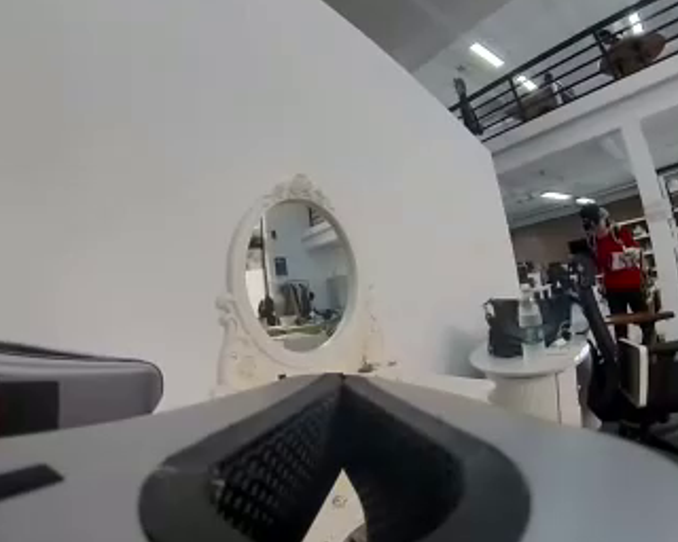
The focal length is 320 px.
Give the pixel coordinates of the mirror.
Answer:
(299, 276)

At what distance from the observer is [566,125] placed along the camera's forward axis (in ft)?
9.285

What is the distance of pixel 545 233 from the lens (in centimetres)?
618.8

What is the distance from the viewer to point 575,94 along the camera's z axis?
115.89 inches

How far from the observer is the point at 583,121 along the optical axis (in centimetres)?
266.7

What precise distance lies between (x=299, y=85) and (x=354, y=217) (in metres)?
0.619

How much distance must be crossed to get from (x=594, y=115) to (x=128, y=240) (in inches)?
158.11

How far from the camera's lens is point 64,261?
719mm

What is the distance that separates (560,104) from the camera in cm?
287.5

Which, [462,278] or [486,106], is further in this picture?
[486,106]

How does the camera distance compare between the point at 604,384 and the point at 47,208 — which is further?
the point at 604,384

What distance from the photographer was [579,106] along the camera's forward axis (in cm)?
262.5

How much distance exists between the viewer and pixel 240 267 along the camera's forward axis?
1022 millimetres

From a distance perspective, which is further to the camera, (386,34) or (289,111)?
(386,34)

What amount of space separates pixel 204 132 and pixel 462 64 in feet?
18.790

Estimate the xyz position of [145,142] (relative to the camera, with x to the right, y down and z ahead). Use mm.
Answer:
(-612, -384, 860)

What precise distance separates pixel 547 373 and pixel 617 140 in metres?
3.616

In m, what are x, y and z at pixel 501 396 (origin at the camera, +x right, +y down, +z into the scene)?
(0.663, 0.538, 1.233)
